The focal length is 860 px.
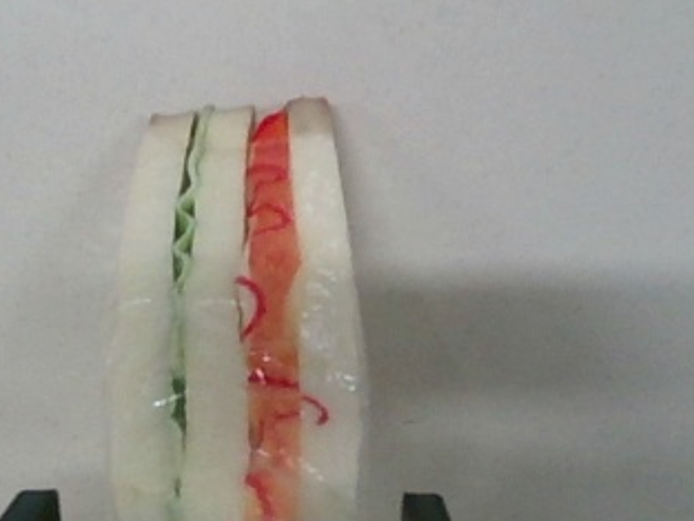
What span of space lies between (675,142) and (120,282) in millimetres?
145

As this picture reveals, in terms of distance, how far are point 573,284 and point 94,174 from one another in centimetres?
12.8

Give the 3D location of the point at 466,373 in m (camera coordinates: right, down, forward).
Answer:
(0.032, 0.030, 0.232)

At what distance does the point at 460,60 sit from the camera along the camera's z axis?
220 millimetres

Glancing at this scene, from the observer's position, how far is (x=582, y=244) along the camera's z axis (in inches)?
9.02

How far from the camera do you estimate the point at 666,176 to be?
0.747ft

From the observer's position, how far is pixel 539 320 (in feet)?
0.76

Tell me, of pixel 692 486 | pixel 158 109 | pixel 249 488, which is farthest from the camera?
pixel 692 486

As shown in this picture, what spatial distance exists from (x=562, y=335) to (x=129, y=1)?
0.14 m

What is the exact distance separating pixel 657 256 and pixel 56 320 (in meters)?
0.16

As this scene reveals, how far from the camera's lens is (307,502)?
0.16 metres

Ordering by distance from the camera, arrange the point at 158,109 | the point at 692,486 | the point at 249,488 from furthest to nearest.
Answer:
the point at 692,486, the point at 158,109, the point at 249,488

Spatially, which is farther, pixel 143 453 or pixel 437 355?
pixel 437 355

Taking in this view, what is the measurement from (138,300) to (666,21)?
0.488 ft

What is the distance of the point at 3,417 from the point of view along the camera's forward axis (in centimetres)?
22.6

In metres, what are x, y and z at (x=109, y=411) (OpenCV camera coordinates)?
(-0.046, 0.029, 0.166)

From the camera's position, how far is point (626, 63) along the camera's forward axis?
222 millimetres

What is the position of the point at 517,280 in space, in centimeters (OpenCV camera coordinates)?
(4.5, 0.5, 22.9)

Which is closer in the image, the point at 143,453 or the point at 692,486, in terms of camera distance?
the point at 143,453

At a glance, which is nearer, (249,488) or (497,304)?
(249,488)

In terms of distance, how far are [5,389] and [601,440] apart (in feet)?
0.53

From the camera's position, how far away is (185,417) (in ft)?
0.54

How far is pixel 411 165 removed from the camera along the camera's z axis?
223 millimetres
